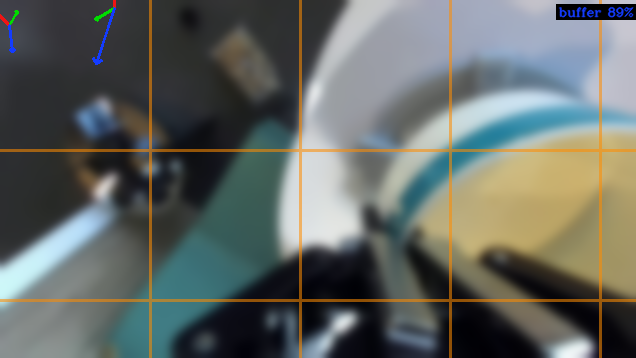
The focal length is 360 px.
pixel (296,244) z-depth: 10.9 inches
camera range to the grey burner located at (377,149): 8.0 inches
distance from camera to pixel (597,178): 6.6 inches
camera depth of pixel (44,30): 61.3 inches
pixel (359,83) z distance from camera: 8.3 inches
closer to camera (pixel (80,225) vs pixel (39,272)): pixel (39,272)
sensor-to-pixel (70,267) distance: 51.7 inches
